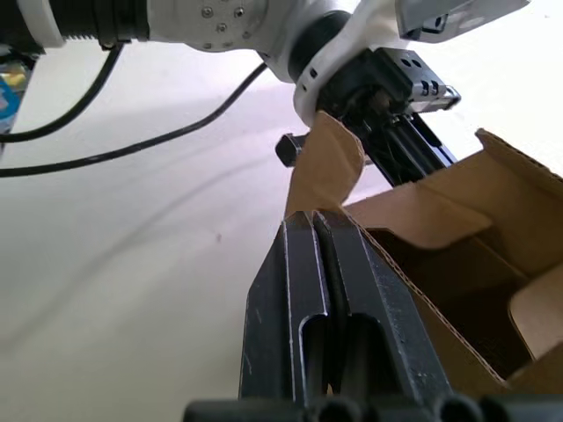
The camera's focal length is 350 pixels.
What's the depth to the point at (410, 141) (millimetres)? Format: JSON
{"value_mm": 160}

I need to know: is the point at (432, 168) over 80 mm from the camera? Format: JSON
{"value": true}

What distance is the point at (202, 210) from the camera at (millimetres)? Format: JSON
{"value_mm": 231}

